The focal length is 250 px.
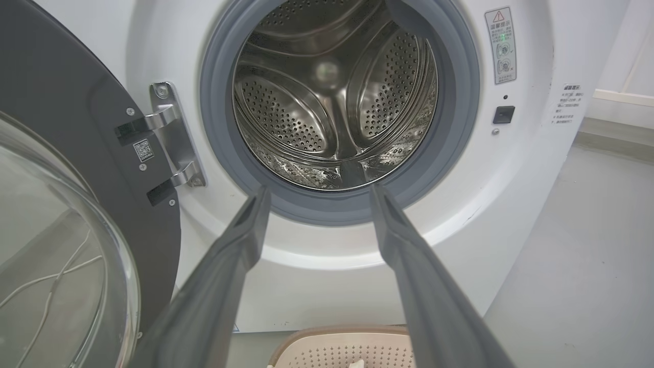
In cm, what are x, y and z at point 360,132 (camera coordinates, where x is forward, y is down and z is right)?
(73.8, -13.3, 10.2)

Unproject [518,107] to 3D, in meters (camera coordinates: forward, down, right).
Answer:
(0.306, -0.089, 0.241)

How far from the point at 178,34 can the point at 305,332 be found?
45.9 centimetres

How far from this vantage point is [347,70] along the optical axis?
0.643 m

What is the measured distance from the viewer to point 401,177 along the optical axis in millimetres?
405

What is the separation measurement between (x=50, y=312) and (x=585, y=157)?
67.03 inches

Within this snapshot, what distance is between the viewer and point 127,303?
0.189 meters

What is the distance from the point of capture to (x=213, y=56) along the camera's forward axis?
27.2 centimetres

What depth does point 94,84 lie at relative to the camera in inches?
8.33

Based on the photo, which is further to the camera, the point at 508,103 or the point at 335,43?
the point at 335,43

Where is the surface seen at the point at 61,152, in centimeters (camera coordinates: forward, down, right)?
(19.6, -2.1, -21.6)

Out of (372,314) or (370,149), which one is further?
(370,149)

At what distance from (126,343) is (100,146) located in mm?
170

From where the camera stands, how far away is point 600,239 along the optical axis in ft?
2.345

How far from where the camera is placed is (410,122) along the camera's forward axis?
0.693 meters

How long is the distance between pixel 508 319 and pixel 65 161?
2.618ft

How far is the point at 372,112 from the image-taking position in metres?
0.708

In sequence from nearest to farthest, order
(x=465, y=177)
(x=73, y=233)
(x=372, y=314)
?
(x=73, y=233) → (x=465, y=177) → (x=372, y=314)

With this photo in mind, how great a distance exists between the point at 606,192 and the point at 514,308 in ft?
2.395

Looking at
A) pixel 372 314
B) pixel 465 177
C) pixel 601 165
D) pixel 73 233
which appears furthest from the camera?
pixel 601 165

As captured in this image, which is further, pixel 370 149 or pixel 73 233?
pixel 370 149

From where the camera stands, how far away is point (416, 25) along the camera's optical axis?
29.8 cm
